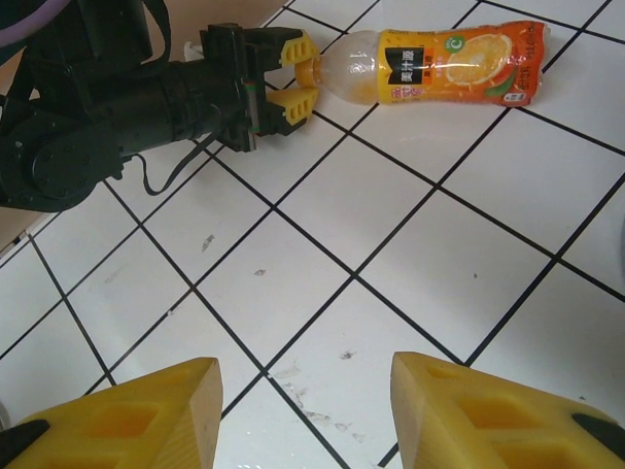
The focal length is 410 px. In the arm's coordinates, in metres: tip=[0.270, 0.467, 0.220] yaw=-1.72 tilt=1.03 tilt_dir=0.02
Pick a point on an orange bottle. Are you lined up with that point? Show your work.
Orange bottle: at (450, 61)
Spot straight below the gripper: (390, 436)
Error right in the image ~ 0.085 m
Error up in the image ~ 0.253 m
Image right, in the arm's axes = (cos(yaw), sin(yaw)) = (cos(-1.72), sin(-1.72)) = (-0.149, -0.989)
Image up, in the arm's axes = (-sin(yaw), cos(yaw)) = (0.989, -0.149)
Move = error right * image right + error up * image up = 0.085 * (-0.149, -0.989) + 0.253 * (0.989, -0.149) = (0.238, -0.122) m
Target = tip + move = (0.270, 0.467) + (0.238, -0.122) = (0.508, 0.345) m
Length of the move = sqrt(0.238**2 + (-0.122)**2) = 0.267 m
Lined up (within 0.02 m)? 0.267 >= 0.02, so no
